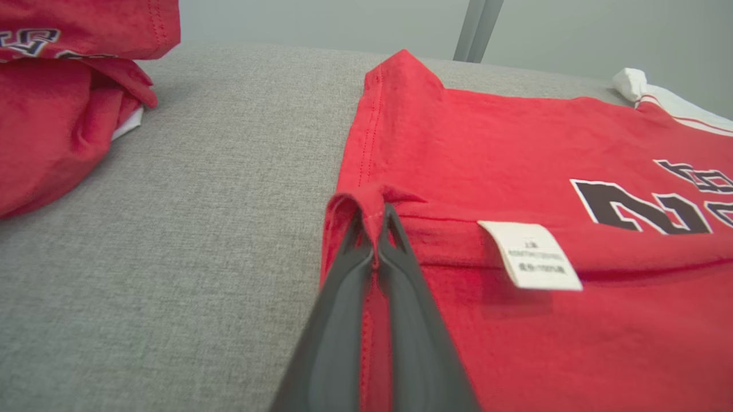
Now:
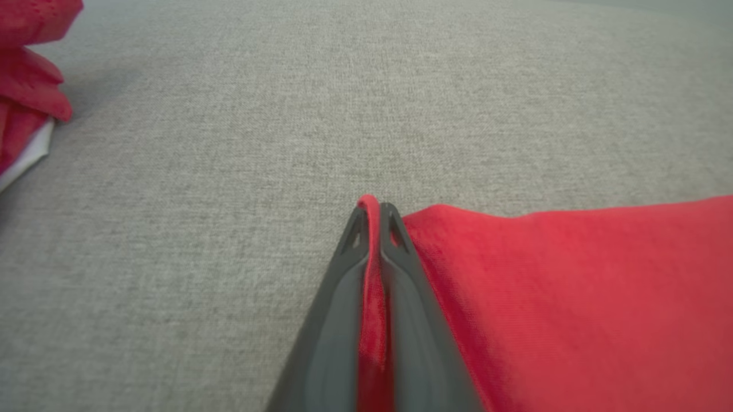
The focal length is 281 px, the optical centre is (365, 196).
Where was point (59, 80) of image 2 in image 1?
[151, 84]
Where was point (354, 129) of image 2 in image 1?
[337, 128]
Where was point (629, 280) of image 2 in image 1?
[489, 211]
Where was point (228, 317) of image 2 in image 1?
[254, 210]
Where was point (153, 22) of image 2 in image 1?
[207, 56]
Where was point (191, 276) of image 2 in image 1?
[233, 190]
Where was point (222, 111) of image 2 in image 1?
[255, 112]
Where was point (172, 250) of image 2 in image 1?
[222, 177]
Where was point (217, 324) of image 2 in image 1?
[247, 212]
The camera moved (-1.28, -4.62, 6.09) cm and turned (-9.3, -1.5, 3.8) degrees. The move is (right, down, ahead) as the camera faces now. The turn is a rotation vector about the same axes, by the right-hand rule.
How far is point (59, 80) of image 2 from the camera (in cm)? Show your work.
In image 1: (151, 84)
Lens distortion: too large to triangulate
Estimated depth ≈ 11.9 cm
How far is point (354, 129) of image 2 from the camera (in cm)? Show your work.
In image 1: (337, 128)
Lens distortion: small
Corrected for the turn = (337, 128) rotated by (9.3, 1.5, -3.8) degrees = (337, 79)
Parallax in y = 79 − 129 = -50 px
Pixels from centre = 79 − 196 = -117 px
Depth = (focal length × move down − pixels from centre × move ahead) ÷ parallax = (281 × (-4.62) − (-117) × 6.09) ÷ (-50) = (-1298.22 − (-712.53)) ÷ (-50) = -585.69 ÷ (-50) = 11.7 cm
